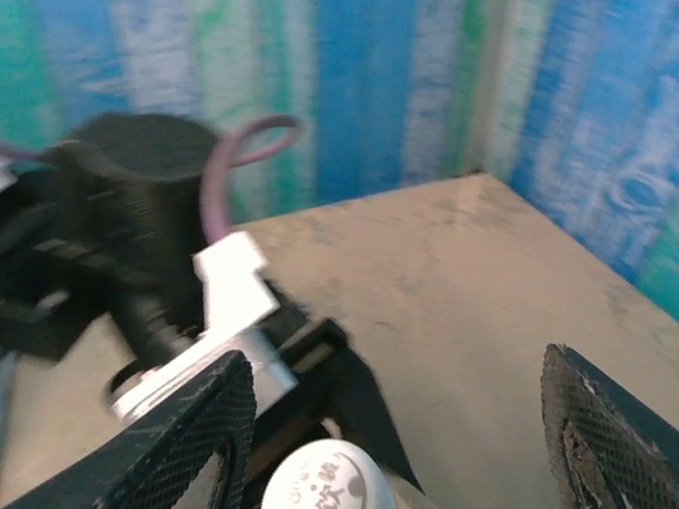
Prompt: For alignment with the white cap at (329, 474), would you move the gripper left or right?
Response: Going by the photo, left.

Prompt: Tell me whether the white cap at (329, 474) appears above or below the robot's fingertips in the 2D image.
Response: The white cap at (329, 474) appears below the robot's fingertips in the 2D image.

